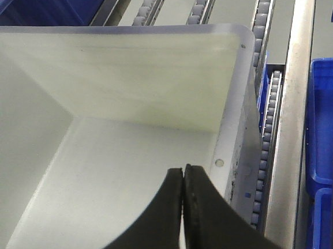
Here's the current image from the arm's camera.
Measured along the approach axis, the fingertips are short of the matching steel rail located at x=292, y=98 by 0.324 metres.
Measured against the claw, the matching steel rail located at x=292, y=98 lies right.
